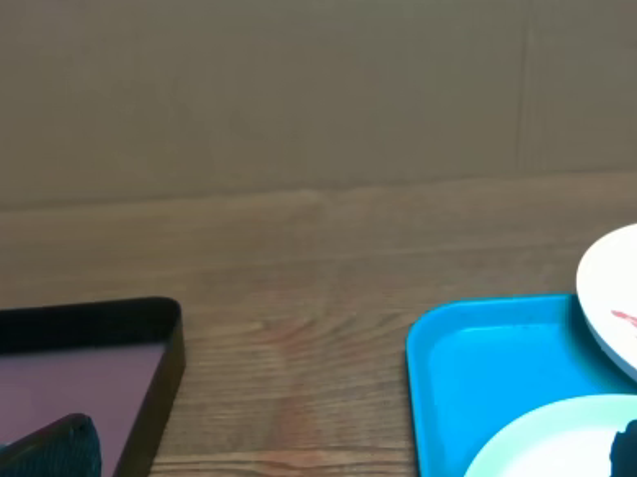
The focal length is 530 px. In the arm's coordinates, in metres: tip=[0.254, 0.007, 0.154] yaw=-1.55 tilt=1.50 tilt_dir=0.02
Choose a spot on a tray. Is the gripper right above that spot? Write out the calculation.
Tray: pixel (489, 368)
Spot straight below the gripper: below the image
Gap right in the image ≈ 0.076 m
Gap up in the image ≈ 0.190 m
Image right, in the arm's axes = (cos(yaw), sin(yaw)) = (cos(-1.55), sin(-1.55)) = (0.021, -1.000)
Image up, in the arm's axes = (-sin(yaw), cos(yaw)) = (1.000, 0.021)
Move = gap right × image right + gap up × image up = 0.076 × (0.021, -1.000) + 0.190 × (1.000, 0.021) = (0.192, -0.072) m
Target = tip + move = (0.254, 0.007) + (0.192, -0.072) = (0.446, -0.065) m
Distance to move = √(0.192² + (-0.072)²) = 0.205 m
Lined up (within 0.02 m)? 0.205 ≥ 0.02, so no
